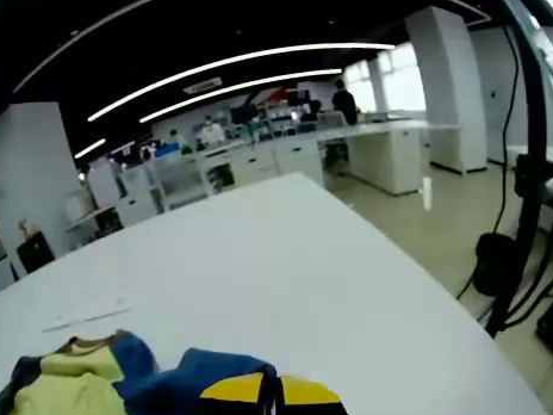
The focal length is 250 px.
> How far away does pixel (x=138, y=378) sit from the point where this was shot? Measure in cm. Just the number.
19.8
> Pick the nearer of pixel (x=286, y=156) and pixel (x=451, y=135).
pixel (x=286, y=156)
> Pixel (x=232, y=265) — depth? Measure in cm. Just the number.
38.6
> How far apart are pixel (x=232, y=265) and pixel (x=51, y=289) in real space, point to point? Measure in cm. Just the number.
63.5
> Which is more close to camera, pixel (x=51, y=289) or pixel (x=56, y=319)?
pixel (x=56, y=319)
